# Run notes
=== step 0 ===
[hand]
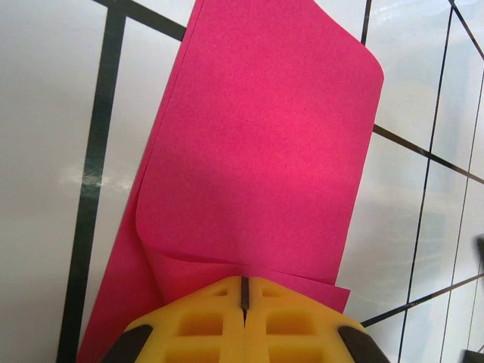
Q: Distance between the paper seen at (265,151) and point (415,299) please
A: Approx. 0.178 m
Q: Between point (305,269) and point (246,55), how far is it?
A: Approx. 0.081 m
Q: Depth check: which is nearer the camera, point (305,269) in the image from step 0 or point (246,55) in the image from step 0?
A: Point (246,55) in the image from step 0
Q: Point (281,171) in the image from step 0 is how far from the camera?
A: Approx. 0.103 m
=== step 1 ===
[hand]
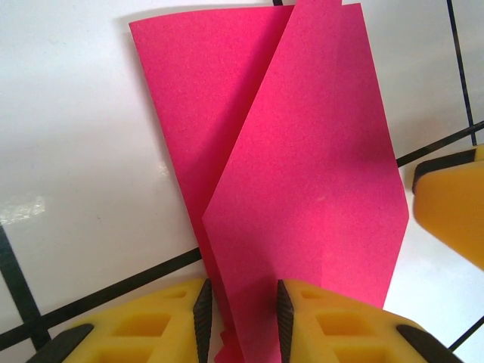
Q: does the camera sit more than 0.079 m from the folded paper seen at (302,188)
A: Yep
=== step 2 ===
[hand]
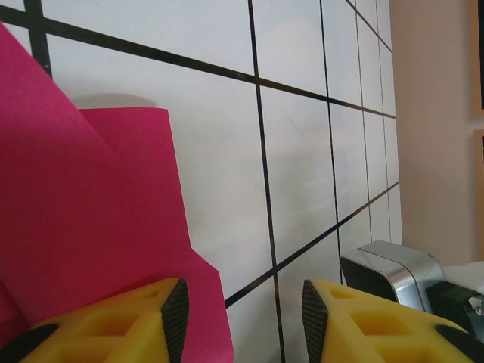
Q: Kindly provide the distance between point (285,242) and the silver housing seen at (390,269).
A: Approx. 0.064 m
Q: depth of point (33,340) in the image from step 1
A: Approx. 0.076 m
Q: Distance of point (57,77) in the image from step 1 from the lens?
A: Approx. 0.077 m
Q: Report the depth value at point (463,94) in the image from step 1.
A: Approx. 0.150 m
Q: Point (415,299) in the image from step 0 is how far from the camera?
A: Approx. 0.203 m
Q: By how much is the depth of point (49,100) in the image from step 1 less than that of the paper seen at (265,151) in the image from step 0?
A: 0.021 m
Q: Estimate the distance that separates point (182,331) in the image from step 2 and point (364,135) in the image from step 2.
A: Approx. 0.282 m
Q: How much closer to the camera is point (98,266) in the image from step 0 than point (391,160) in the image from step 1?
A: 0.058 m
